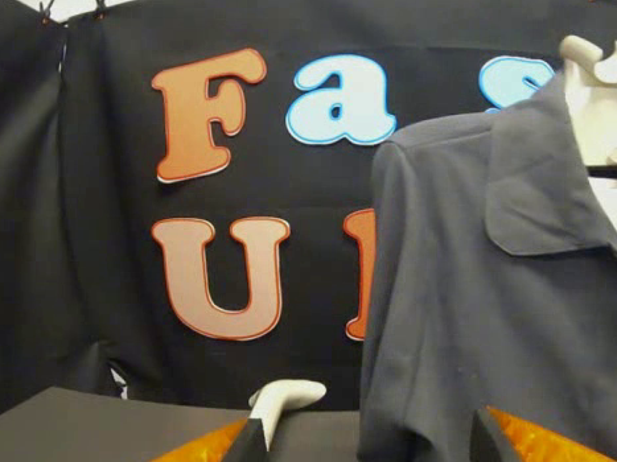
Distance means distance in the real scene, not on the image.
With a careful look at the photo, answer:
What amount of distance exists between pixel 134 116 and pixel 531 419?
1.09 metres

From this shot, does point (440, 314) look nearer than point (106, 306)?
Yes

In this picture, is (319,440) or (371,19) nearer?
(319,440)

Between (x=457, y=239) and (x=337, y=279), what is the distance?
0.65m

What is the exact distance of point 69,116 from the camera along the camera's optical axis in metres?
1.03

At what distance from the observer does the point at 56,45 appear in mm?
1023

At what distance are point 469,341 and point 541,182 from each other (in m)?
0.14

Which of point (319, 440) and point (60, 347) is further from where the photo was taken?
point (60, 347)

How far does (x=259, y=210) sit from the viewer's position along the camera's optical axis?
973 mm

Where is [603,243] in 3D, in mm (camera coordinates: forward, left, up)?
(259, -210, -9)

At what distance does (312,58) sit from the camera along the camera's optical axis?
959 mm

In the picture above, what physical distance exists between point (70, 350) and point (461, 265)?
1.05 m

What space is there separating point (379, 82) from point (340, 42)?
0.521ft

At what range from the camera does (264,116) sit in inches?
38.22

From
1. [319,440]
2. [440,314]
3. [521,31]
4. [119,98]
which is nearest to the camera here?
[440,314]

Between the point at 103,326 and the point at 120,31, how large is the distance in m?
0.94

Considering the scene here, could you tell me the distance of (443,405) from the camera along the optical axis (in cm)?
26.2

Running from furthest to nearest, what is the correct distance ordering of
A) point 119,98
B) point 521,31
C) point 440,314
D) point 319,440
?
point 119,98 → point 521,31 → point 319,440 → point 440,314

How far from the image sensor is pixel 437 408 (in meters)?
0.26

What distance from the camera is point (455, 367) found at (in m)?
0.28

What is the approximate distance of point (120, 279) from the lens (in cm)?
105.5

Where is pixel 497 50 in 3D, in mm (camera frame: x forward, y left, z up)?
(886, -437, 506)

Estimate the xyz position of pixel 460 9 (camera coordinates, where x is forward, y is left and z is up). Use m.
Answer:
(0.904, -0.358, 0.644)
